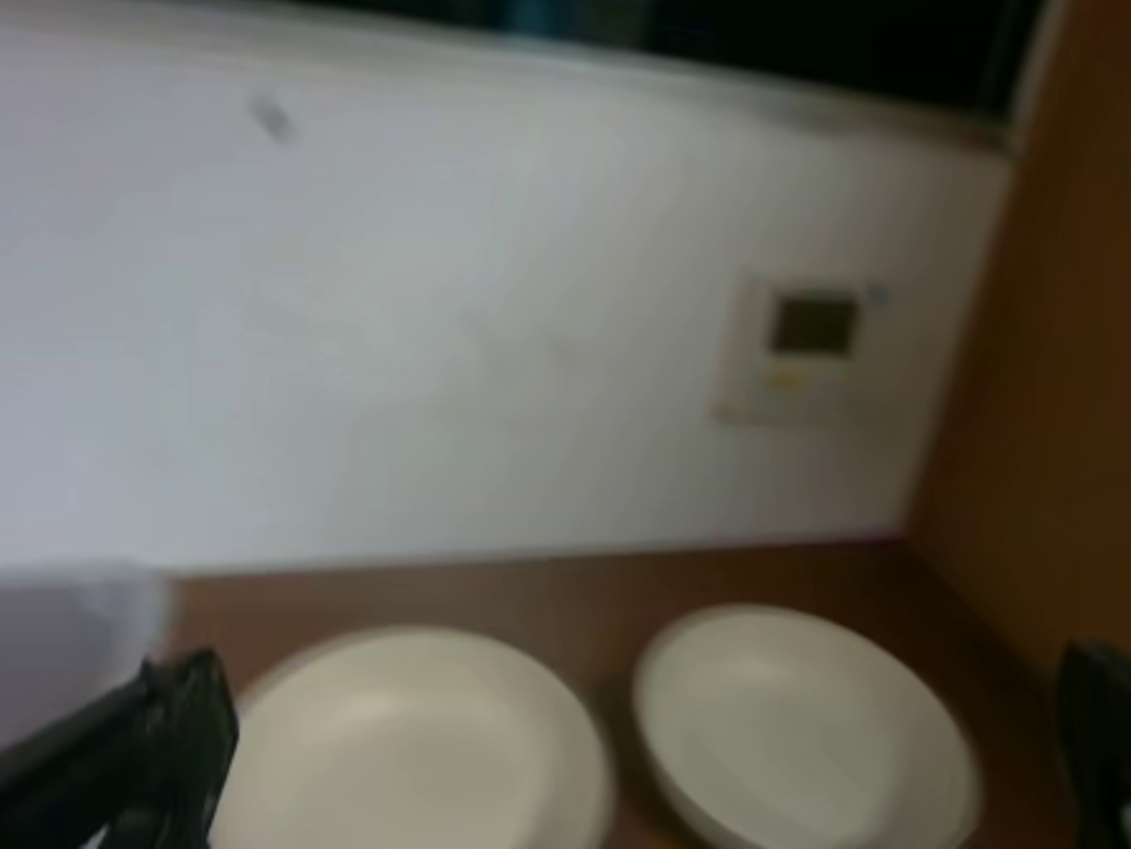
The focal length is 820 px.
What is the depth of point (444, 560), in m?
0.643
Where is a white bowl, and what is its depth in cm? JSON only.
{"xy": [807, 744], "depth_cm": 53.4}
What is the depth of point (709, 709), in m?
0.545
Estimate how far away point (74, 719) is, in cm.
7.7
